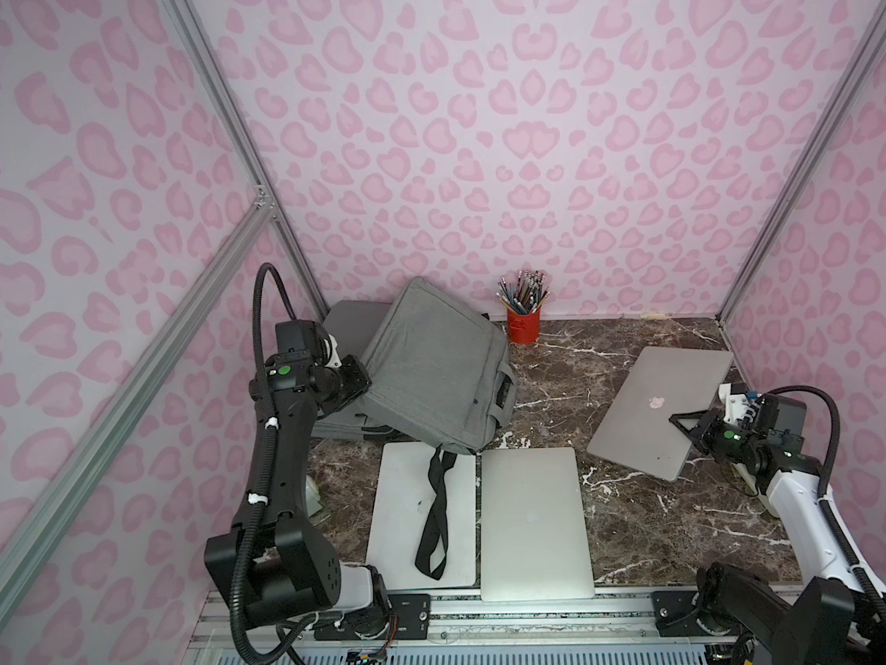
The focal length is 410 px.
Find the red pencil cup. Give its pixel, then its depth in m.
(523, 328), 1.122 m
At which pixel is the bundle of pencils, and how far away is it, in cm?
(524, 297), 111.3 cm
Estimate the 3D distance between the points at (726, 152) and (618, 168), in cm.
23.1
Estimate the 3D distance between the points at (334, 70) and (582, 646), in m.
1.149
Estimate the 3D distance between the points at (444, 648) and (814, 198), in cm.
117.8
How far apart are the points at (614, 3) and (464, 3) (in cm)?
26.2
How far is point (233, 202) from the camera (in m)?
0.869
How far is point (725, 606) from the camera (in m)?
0.628
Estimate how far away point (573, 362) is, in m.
1.134
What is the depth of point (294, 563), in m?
0.410
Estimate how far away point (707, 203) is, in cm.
99.4
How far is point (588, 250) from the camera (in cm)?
110.1
